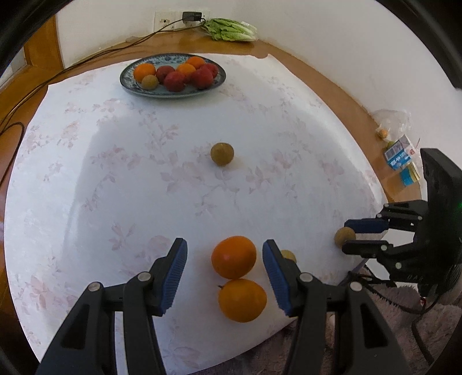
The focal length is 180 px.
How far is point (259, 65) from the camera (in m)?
0.339
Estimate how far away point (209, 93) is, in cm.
23.9
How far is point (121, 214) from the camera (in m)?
0.138
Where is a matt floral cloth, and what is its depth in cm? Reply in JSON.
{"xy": [114, 175], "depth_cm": 15.2}
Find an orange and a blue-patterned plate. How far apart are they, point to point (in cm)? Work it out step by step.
Orange: pixel (233, 257), depth ≈ 11.8 cm
Blue-patterned plate: pixel (173, 60), depth ≈ 26.1 cm
Gap across the image ≈ 32.7 cm
Depth gap = 26.1 - 11.8 = 14.3 cm
Straight-line distance = √(gap across the image² + depth gap²) = √(32.7² + 14.3²) = 35.7 cm
